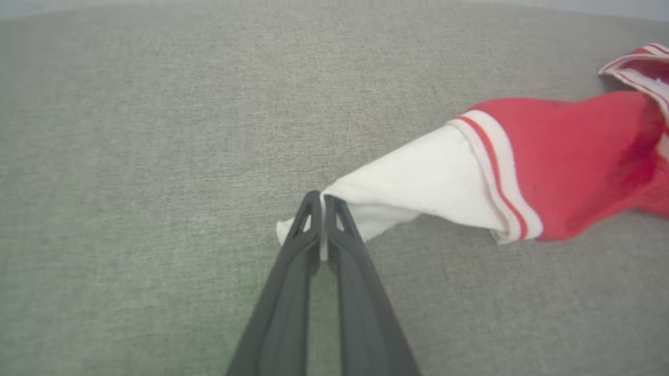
The depth at the spot at 77,342 is 98 mm.
Relative to the camera, the spot at 607,272 sits at a depth of 125 mm.
Along the camera's viewing axis, the spot at 619,231 is 136 mm out.
Seen from the camera, the spot at 436,353 lies at a depth of 106 mm.
Between the spot at 556,254 and the spot at 456,105, the greater distance from the camera belongs to the spot at 456,105.
A straight line from the spot at 607,272 to the spot at 320,174 would be 158 mm long.
